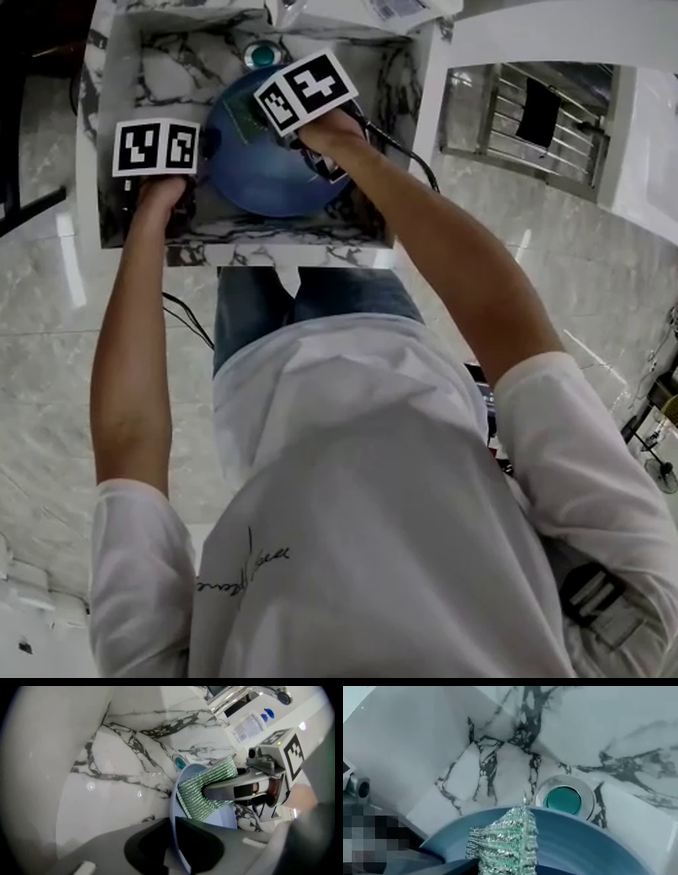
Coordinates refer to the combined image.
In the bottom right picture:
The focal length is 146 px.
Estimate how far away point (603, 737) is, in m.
0.09
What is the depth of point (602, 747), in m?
0.10
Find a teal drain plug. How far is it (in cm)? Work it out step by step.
Position in the image: (566, 800)
Edge pixels: (548, 794), (580, 803)
Apparent span = √((580 − 548)² + (803 − 794)²) = 33 px
Real span ≈ 3.4 cm
Depth = focal length × real span ÷ apparent span = 146 × 3.4 ÷ 33 = 15.0 cm
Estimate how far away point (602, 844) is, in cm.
8.2
